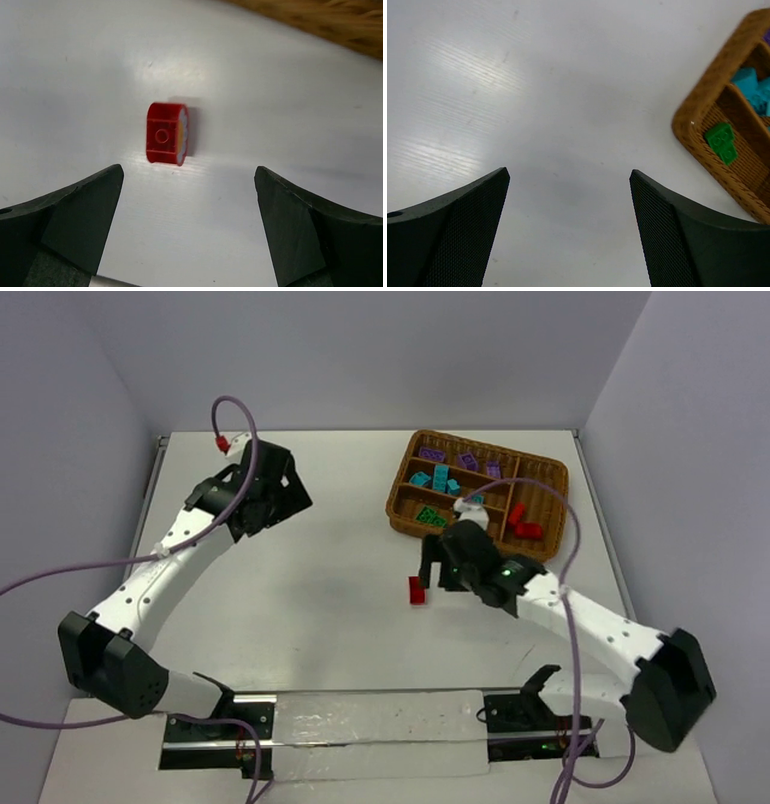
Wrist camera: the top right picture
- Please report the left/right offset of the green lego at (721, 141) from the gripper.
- 24.7 centimetres to the right
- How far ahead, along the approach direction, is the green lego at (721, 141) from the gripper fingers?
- 17.5 centimetres
